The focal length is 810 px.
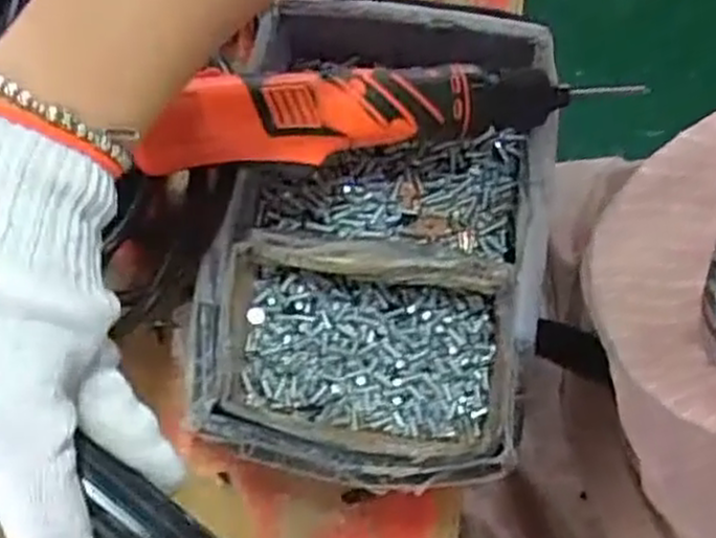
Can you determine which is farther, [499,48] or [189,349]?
[499,48]

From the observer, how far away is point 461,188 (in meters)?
0.484

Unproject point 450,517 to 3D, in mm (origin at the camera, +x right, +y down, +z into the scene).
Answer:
(51, 137, 447)

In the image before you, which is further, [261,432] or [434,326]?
[434,326]

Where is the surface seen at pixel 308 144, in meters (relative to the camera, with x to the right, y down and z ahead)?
(-0.025, -0.063, 0.411)

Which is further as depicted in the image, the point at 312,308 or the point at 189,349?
the point at 312,308

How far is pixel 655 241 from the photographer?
28.7cm

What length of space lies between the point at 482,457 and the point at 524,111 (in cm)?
18.6

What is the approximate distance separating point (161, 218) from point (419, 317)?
167 mm

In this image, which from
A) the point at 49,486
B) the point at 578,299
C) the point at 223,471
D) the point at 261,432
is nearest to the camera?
the point at 49,486

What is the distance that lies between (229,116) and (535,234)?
168 millimetres

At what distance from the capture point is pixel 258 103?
399 mm

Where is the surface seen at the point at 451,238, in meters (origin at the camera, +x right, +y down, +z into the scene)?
(0.055, -0.018, 0.476)

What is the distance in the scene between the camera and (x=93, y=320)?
0.266 metres

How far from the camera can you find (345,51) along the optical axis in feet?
1.614

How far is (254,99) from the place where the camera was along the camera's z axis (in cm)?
39.8

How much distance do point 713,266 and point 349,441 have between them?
0.676 ft

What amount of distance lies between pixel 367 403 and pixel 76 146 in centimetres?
23.7

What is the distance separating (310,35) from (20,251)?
0.265 m

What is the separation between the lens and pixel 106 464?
0.283m

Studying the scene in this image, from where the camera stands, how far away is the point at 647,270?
0.950 ft

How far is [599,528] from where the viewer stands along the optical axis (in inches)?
20.22

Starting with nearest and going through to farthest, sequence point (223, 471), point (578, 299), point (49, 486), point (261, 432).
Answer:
point (49, 486)
point (261, 432)
point (223, 471)
point (578, 299)
